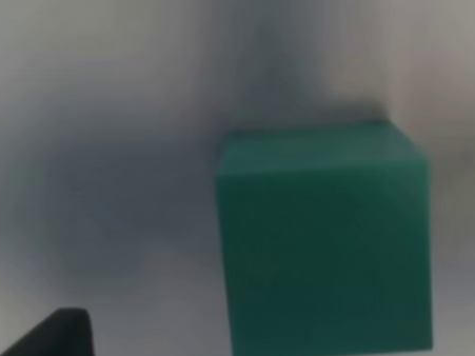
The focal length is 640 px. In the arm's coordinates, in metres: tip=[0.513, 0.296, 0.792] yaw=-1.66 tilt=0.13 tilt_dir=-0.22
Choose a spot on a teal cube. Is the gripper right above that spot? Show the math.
Teal cube: pixel (324, 205)
Going straight down, the gripper lands at: (302, 327)
Gap right in the picture ≈ 0.004 m
Gap up in the picture ≈ 0.024 m
Picture right, in the arm's axes = (cos(yaw), sin(yaw)) = (cos(-1.66), sin(-1.66)) = (-0.089, -0.996)
Picture up, in the arm's axes = (-sin(yaw), cos(yaw)) = (0.996, -0.089)
Move = gap right × picture right + gap up × picture up = 0.004 × (-0.089, -0.996) + 0.024 × (0.996, -0.089) = (0.024, -0.006) m
Goal = tip + move = (0.513, 0.296) + (0.024, -0.006) = (0.537, 0.290) m
Length of the move = √(0.024² + (-0.006)²) = 0.025 m
Lined up (within 0.02 m)? 0.025 ≥ 0.02, so no
